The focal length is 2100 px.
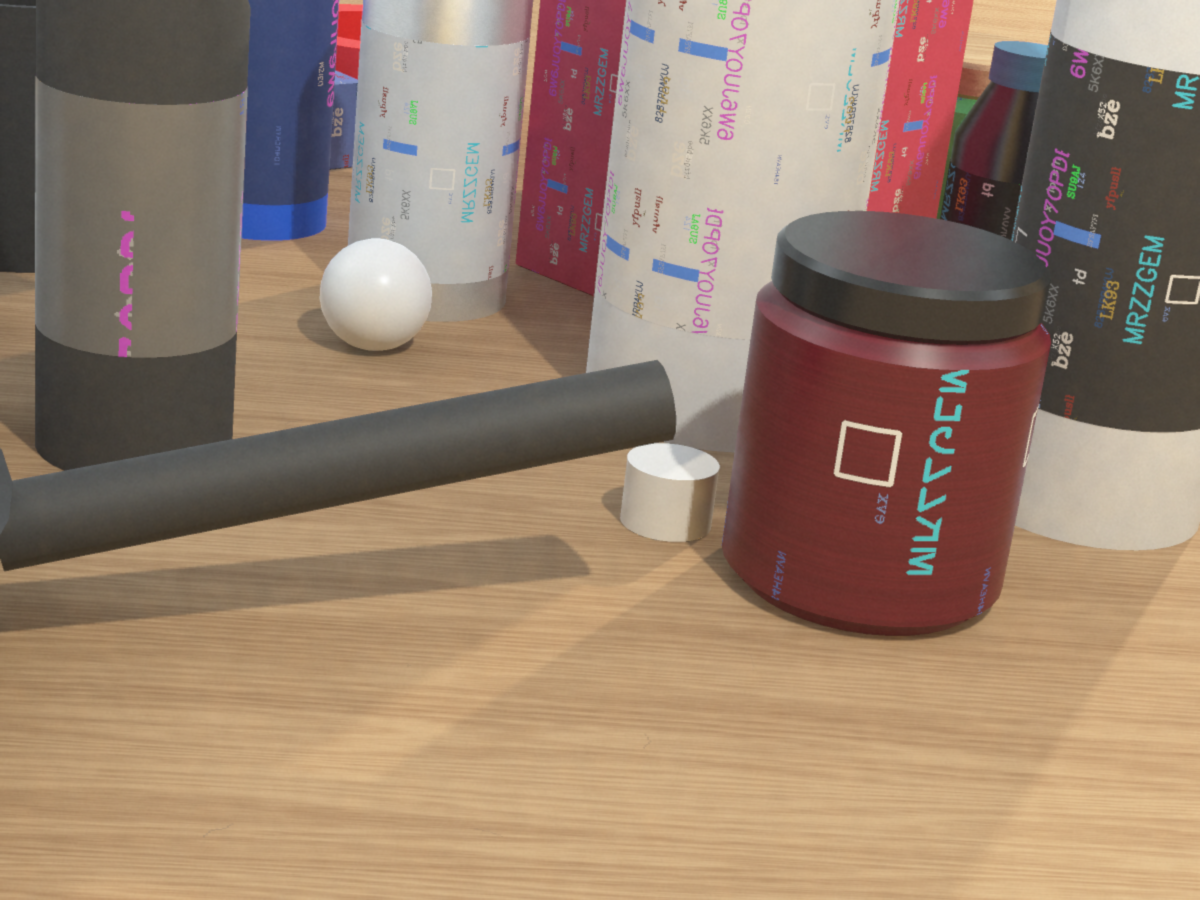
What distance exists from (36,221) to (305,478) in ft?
0.493

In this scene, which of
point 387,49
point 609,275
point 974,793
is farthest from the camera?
point 387,49

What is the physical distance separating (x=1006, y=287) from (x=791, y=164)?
0.128 m

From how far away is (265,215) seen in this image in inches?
33.64

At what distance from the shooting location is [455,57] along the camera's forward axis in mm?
750

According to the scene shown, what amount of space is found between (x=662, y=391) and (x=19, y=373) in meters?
0.260

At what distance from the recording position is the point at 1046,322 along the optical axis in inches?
25.30

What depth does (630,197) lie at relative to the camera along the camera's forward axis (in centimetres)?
68.5

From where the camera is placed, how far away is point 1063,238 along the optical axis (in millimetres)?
632

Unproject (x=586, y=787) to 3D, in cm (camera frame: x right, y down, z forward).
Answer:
(-0.3, 7.9, 49.4)

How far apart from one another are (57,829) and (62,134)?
221 mm

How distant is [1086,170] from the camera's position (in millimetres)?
622

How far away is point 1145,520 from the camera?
0.654 meters

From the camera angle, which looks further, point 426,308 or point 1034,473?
point 426,308

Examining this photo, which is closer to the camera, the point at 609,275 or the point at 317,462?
the point at 317,462

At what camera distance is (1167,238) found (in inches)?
24.33

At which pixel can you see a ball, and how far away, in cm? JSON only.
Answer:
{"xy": [375, 294], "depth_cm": 72.8}

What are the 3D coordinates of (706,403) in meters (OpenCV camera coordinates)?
(0.035, -0.015, 0.691)
